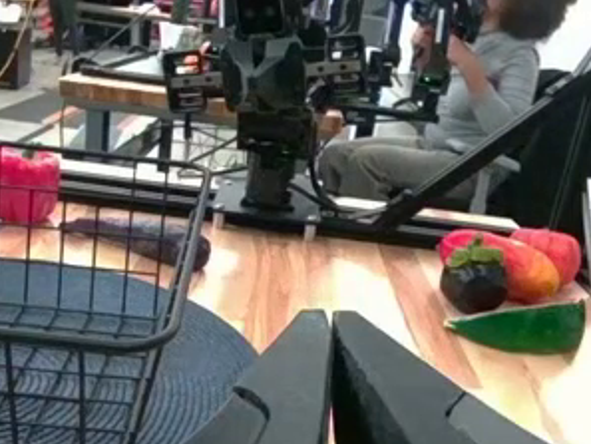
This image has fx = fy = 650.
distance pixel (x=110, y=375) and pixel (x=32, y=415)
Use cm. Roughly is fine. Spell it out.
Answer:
six centimetres
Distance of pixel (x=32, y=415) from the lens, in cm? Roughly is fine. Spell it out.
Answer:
thirty-eight centimetres
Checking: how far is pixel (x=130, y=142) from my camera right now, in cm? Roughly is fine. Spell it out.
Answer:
two hundred twenty-one centimetres
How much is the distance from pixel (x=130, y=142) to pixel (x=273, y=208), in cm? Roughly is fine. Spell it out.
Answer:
one hundred fifty-six centimetres
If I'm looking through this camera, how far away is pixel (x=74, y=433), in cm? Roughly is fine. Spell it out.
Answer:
thirty-seven centimetres
